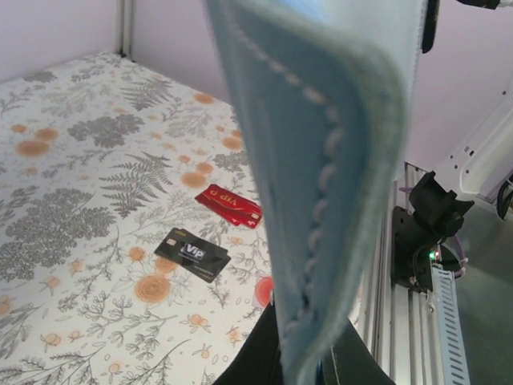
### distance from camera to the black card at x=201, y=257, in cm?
47.3 cm.

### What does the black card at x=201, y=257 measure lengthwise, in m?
0.089 m.

